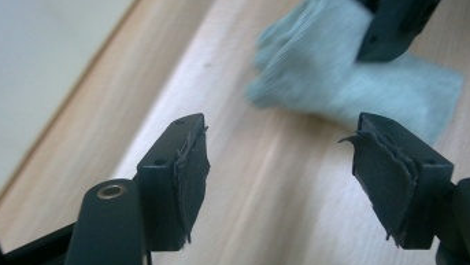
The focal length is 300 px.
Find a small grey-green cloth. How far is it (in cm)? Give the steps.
Location: (311, 81)
Edge pixels: (261, 35), (460, 81)
Apparent size = sqrt((460 - 261)^2 + (81 - 35)^2) = 204 px
True size ≈ 8.1 cm
Distance = focal length * true size / apparent size = 300 * 8.1 / 204 = 11.9 cm
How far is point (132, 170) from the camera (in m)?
0.145
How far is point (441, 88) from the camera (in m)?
0.111
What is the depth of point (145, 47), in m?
0.169
